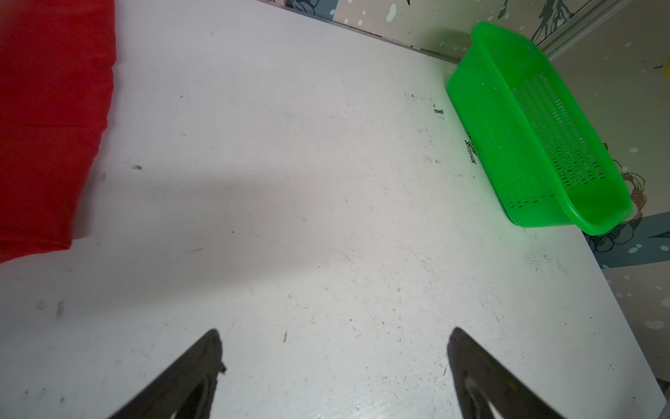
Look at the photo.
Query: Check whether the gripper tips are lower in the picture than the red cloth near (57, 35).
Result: Yes.
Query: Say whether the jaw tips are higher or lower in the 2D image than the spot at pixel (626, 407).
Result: In the 2D image, the jaw tips appear higher than the spot at pixel (626, 407).
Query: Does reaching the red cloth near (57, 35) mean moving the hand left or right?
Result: Left, no doubt.
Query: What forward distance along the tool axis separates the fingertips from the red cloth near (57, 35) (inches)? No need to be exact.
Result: The red cloth near (57, 35): 7 inches.
